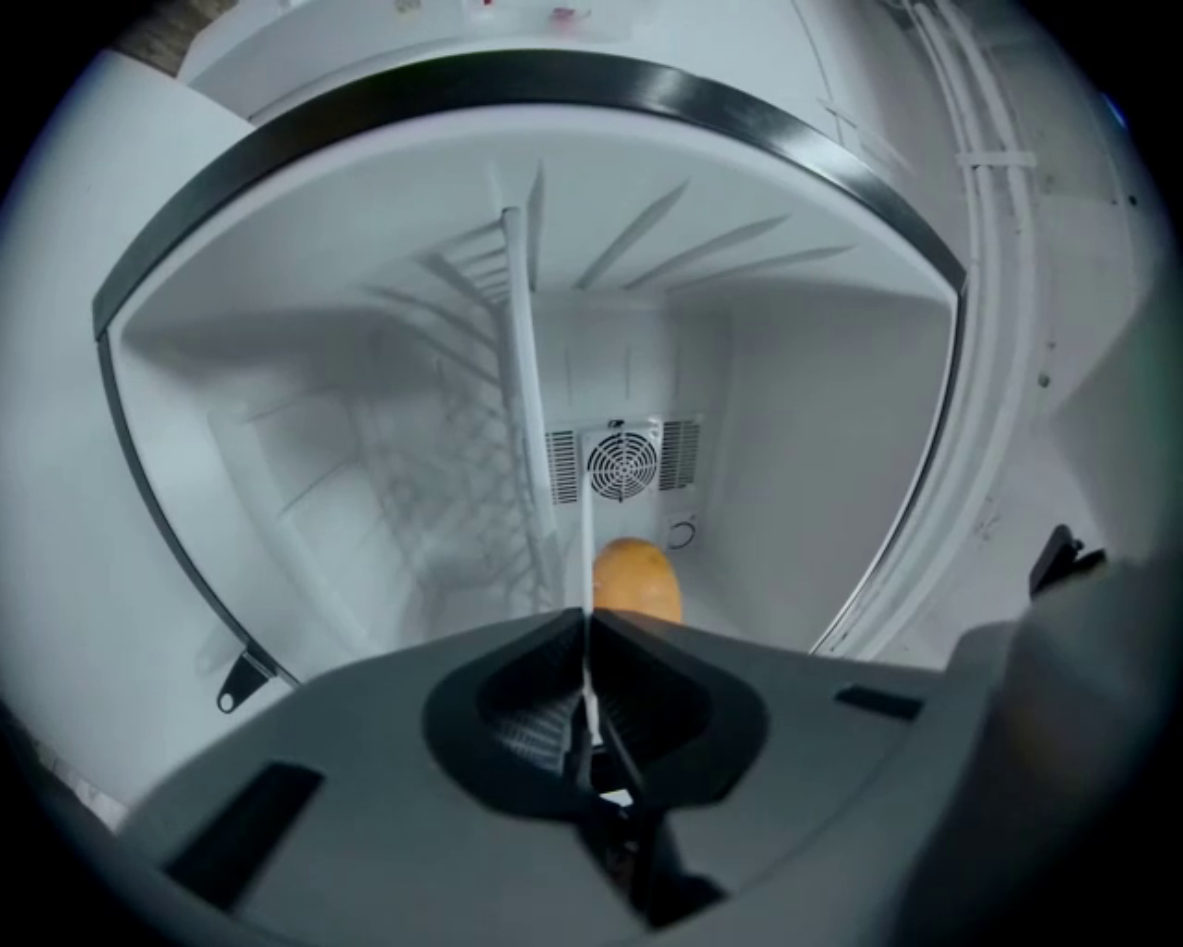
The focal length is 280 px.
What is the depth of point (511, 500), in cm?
29.9
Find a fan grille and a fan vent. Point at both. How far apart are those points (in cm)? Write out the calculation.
Fan grille: pixel (621, 465), depth ≈ 29.7 cm
Fan vent: pixel (679, 435), depth ≈ 30.3 cm
Gap across the image ≈ 7.4 cm
Depth gap = 30.3 - 29.7 = 0.6 cm
Straight-line distance = √(gap across the image² + depth gap²) = √(7.4² + 0.6²) = 7.4 cm
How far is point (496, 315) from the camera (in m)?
0.216
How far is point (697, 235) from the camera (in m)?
0.091
